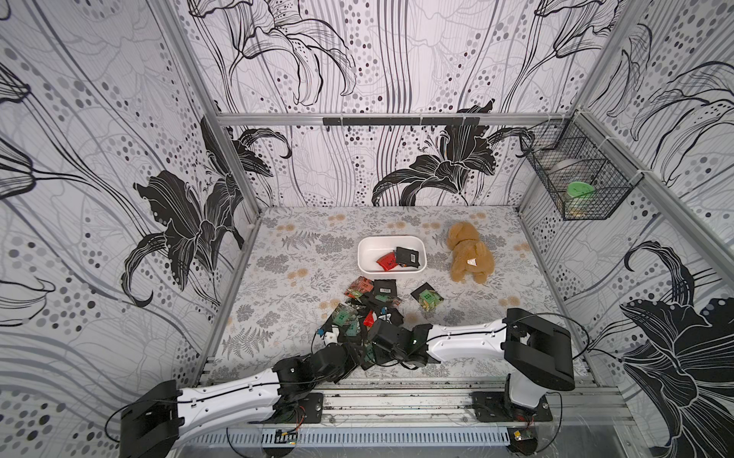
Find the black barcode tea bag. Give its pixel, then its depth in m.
(385, 290), 0.951 m
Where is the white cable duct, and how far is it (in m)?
(195, 438), 0.718 m
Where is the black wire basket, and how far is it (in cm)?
(586, 178), 91.3 cm
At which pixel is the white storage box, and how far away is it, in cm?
(369, 249), 107.3 cm
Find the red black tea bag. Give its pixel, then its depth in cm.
(361, 286), 96.8 cm
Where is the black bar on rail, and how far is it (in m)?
(455, 121), 0.921 m
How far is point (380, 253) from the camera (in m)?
1.090
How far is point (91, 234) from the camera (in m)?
0.544
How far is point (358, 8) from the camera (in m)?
0.726
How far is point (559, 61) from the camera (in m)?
0.830
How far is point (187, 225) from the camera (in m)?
0.822
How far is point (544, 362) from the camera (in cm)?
44.2
